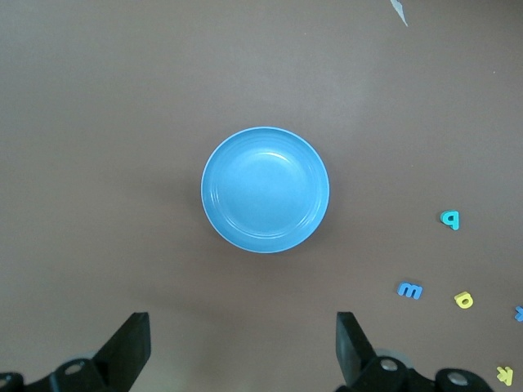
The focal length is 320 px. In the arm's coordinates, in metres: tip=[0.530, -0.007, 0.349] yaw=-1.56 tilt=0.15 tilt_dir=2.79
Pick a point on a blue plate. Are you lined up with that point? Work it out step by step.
Blue plate: pixel (265, 180)
Spot straight below the gripper: (268, 189)
Gap right in the picture ≈ -0.005 m
Gap up in the picture ≈ 0.015 m
Picture right, in the arm's axes = (cos(yaw), sin(yaw)) = (cos(-1.56), sin(-1.56)) = (0.011, -1.000)
Picture up, in the arm's axes = (-sin(yaw), cos(yaw)) = (1.000, 0.011)
Move = gap right * picture right + gap up * picture up = -0.005 * (0.011, -1.000) + 0.015 * (1.000, 0.011) = (0.015, 0.005) m
Target = tip + move = (0.530, -0.007) + (0.015, 0.005) = (0.545, -0.002) m
Distance to move = sqrt(0.015^2 + 0.005^2) = 0.016 m
Lined up (within 0.02 m)? 0.016 < 0.02, so yes
